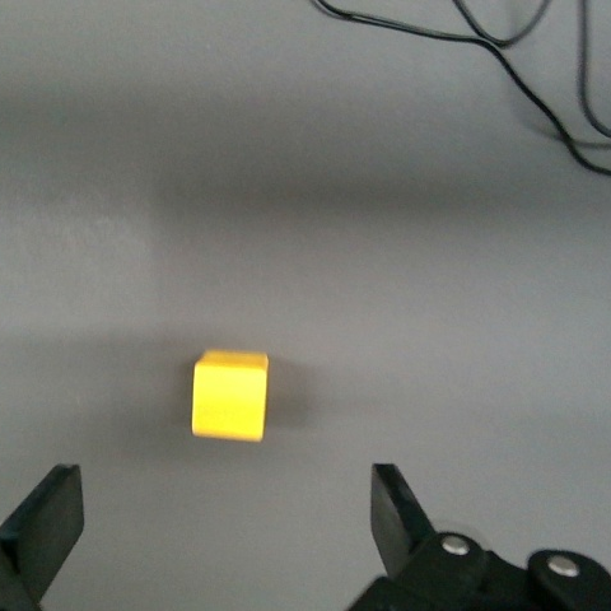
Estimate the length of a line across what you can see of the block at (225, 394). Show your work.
Real span ≈ 5.3 cm
Opposite edges: (191, 393), (267, 397)
Apparent span = √((267 − 191)² + (397 − 393)²) = 76 px
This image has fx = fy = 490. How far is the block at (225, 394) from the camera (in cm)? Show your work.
Distance = focal length × real span / apparent span = 490 × 5.3 / 76 = 34.2 cm
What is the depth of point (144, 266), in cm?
38.8
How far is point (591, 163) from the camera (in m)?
0.358
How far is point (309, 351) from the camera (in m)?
0.388
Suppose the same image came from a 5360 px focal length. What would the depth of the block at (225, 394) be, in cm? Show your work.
Distance = focal length × real span / apparent span = 5360 × 5.3 / 76 = 373.8 cm
